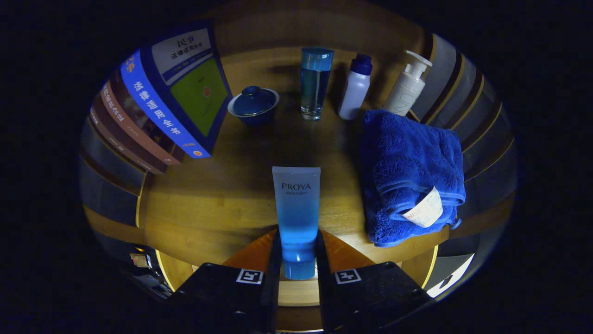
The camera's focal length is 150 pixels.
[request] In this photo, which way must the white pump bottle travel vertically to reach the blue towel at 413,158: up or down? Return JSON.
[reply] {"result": "down"}
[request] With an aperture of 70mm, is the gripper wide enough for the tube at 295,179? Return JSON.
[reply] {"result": true}
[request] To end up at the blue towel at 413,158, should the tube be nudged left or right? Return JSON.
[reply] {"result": "right"}
